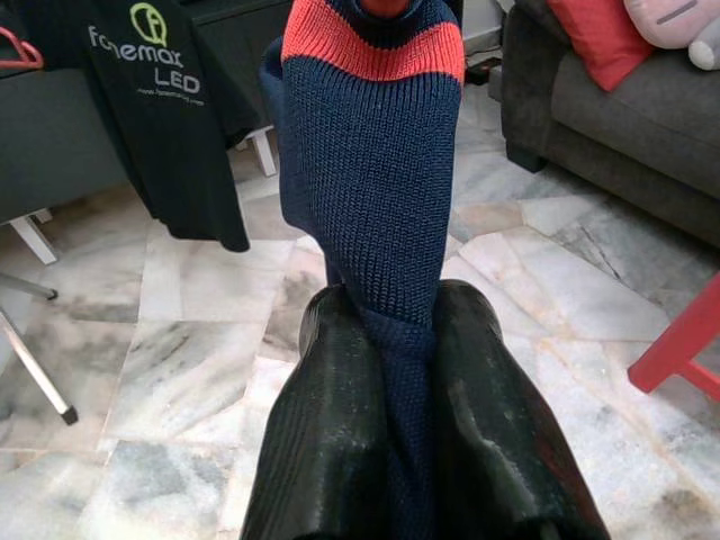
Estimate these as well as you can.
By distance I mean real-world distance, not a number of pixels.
(1) What's the straight distance from the point at (x=662, y=515) over to the point at (x=277, y=407)? A rough figure will do.
Solution: I'd say 93 cm.
(2) Answer this for the image: the point at (x=277, y=407) closer to the camera than the point at (x=662, y=515)? Yes or no?
Solution: yes
(3) Compute the depth difference, the point at (x=602, y=204) minus the point at (x=424, y=437). A rough figure will do.
Solution: Looks like 115 cm.
(4) Is the point at (x=537, y=207) more than 54 cm from where the picture was taken? Yes or no?
Solution: yes
(5) Depth ordering question: the point at (x=408, y=24) in front of the point at (x=174, y=419) relative to the camera? Yes or no?
Solution: yes
(6) What is the Euclidean distance between the point at (x=408, y=24) and the point at (x=424, y=437)? A rough figure will do.
Solution: Estimated: 7 cm.
